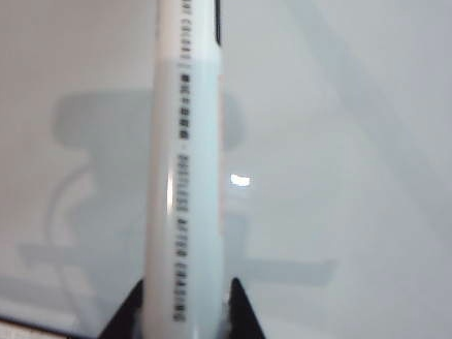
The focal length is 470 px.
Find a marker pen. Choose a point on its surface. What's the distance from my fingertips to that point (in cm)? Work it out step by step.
Where the fingertips would meet: pixel (191, 288), depth ≈ 9.6 cm
Marker pen: pixel (185, 119), depth ≈ 9.3 cm
Forward = object depth - fingertip depth = 9.3 - 9.6 = -0.3 cm
Right of the fingertips ≈ -0.1 cm
Down from the fingertips ≈ -3.5 cm
Straight-line distance = √(forward² + right² + down²) = √((-0.3)² + (-0.1)² + (-3.5)²) = 3.5 cm
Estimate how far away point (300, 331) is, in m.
0.303
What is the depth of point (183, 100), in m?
0.094
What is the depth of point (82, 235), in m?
0.339
